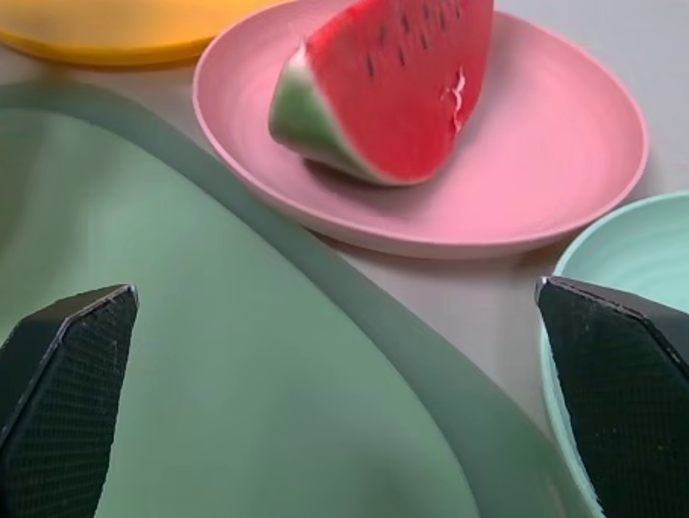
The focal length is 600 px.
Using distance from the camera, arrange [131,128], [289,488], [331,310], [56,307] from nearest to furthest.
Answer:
[56,307] → [289,488] → [331,310] → [131,128]

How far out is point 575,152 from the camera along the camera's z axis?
10.58 inches

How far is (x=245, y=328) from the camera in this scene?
19.1cm

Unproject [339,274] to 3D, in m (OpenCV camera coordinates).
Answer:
(-0.002, 0.005, 0.212)

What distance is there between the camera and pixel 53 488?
0.065 m

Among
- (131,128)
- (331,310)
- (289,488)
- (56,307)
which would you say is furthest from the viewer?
(131,128)

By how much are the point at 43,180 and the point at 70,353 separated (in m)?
0.181

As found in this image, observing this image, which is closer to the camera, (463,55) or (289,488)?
(289,488)

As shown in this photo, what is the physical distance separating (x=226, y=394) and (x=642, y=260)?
14.8 centimetres

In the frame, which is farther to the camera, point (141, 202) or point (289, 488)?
point (141, 202)

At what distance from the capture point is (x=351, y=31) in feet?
0.610

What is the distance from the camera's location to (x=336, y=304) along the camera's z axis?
0.665ft

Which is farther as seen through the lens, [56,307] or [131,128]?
[131,128]

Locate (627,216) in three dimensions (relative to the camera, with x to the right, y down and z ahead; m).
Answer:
(0.093, -0.014, 0.208)

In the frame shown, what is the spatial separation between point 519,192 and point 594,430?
6.95 inches

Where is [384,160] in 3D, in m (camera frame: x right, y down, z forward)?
(0.013, -0.033, 0.204)

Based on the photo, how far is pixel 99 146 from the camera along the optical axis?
241mm

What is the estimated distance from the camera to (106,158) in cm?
23.7

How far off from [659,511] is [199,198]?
0.189m

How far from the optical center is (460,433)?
0.576 ft

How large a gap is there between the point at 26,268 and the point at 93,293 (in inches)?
4.92

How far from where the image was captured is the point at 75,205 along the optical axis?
0.218 metres

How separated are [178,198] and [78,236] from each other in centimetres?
4.0
